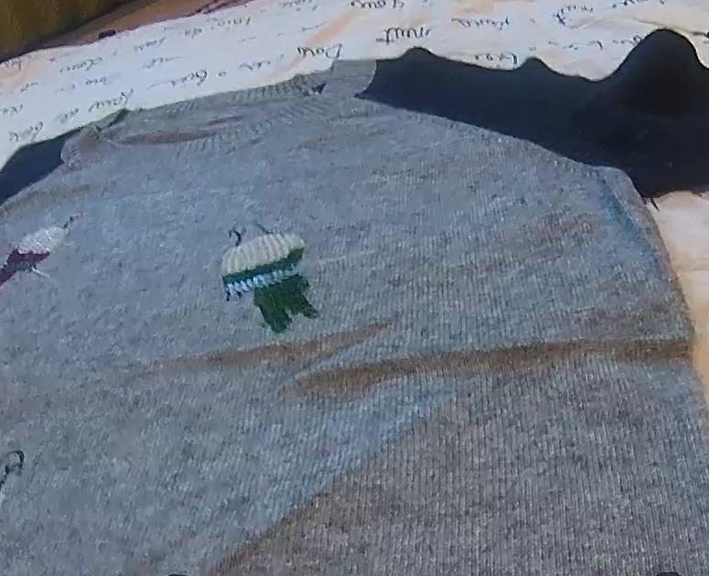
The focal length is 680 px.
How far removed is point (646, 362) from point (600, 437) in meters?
0.031

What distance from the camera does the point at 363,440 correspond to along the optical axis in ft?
0.622

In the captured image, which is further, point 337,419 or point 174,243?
point 174,243

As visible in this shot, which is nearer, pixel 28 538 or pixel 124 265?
pixel 28 538

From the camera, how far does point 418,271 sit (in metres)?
0.247

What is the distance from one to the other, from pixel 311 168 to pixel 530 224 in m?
0.120

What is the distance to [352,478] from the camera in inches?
7.07

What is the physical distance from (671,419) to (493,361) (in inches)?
2.21

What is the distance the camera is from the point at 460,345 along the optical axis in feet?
0.695

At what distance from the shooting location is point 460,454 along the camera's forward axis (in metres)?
0.178

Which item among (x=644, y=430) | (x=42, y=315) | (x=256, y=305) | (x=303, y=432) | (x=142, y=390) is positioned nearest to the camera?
(x=644, y=430)

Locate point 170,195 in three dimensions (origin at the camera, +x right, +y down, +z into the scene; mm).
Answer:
(-93, -49, 341)

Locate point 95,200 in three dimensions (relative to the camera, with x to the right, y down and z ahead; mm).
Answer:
(-143, -53, 360)

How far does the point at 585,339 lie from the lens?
20.0 centimetres

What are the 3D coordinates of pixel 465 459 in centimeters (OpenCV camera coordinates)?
(2.9, 4.5, 17.6)

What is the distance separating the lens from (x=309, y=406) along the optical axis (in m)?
0.205

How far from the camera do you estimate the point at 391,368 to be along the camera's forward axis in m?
0.210

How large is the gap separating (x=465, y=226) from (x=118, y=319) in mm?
141

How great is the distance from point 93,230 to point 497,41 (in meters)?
0.287

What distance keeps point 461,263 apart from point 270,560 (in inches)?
5.05

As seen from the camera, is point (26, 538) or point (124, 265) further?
point (124, 265)

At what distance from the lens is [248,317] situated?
24.7 centimetres

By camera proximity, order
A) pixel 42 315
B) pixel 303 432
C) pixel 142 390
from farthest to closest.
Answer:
pixel 42 315 → pixel 142 390 → pixel 303 432
